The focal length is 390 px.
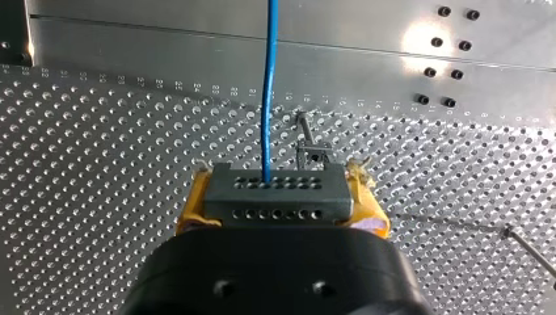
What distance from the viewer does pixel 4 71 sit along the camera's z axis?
0.42m

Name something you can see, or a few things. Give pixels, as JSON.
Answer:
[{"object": "blue cable", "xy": [269, 84]}, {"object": "connector", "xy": [276, 204]}]

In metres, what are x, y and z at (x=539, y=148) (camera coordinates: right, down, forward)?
(0.316, -0.024, 0.482)

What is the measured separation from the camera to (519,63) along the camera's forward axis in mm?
442

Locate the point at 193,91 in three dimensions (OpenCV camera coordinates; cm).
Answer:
(-9.8, -8.8, 44.8)

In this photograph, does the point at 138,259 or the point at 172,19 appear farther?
the point at 138,259

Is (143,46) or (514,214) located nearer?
(143,46)

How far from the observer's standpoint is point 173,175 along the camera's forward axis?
0.49 meters

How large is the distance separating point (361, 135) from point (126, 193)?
0.29 meters

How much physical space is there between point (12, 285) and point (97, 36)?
338 millimetres

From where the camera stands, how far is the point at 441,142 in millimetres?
480

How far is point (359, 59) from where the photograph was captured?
44.2 cm

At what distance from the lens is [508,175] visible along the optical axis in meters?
0.49

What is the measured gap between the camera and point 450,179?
49.8 cm

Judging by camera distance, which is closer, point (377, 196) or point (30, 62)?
point (30, 62)

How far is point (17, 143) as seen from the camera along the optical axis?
1.468ft

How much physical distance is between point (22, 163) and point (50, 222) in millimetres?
77

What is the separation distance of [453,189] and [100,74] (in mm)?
439
